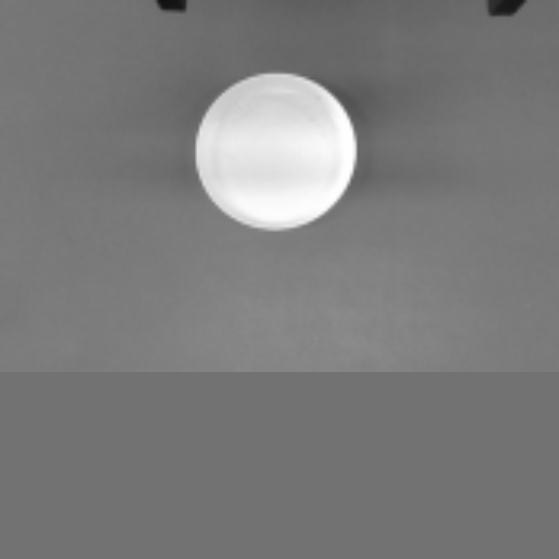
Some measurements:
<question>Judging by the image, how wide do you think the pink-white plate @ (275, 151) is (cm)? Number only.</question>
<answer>18.4</answer>
